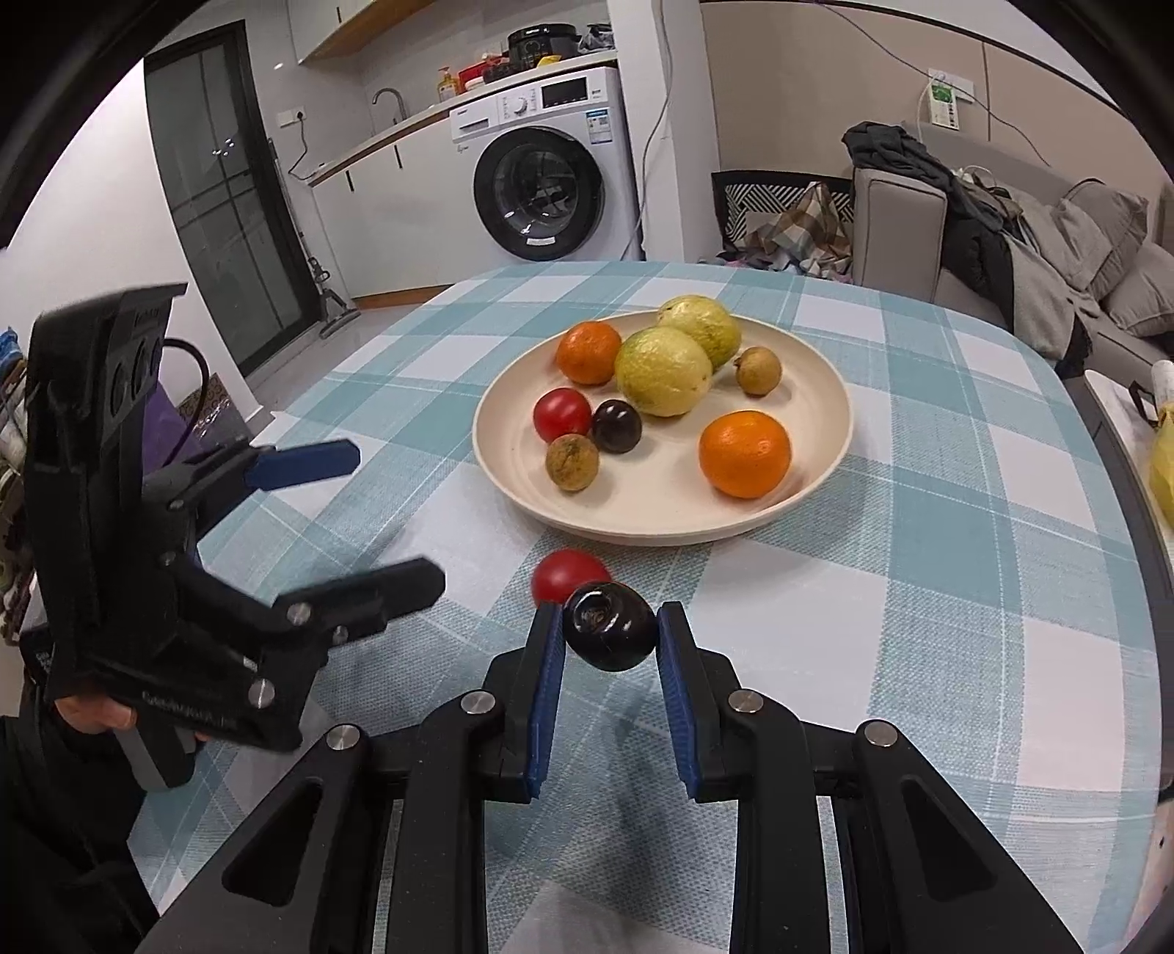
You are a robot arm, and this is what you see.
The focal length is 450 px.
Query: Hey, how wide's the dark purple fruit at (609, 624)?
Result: Roughly 0.027 m.
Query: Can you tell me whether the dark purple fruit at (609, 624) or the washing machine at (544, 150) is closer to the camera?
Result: Closer: the dark purple fruit
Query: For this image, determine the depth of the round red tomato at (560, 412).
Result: Maybe 0.231 m.
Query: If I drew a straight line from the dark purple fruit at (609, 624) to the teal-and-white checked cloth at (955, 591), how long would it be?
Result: That's roughly 0.158 m.
